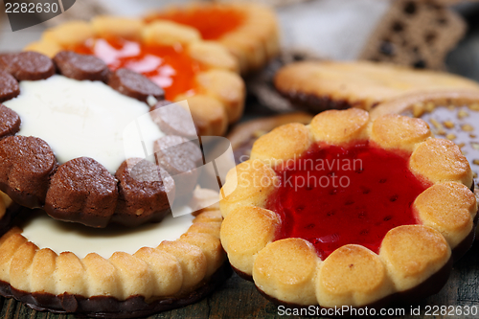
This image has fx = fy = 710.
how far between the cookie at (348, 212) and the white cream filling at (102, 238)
6.3 centimetres

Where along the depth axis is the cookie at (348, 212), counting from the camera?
17.1 centimetres

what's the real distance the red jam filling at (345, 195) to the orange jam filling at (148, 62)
10.0 centimetres

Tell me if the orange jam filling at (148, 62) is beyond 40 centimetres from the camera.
no

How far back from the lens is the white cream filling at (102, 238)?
18.2 centimetres

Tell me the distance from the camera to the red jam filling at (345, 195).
17.5 centimetres

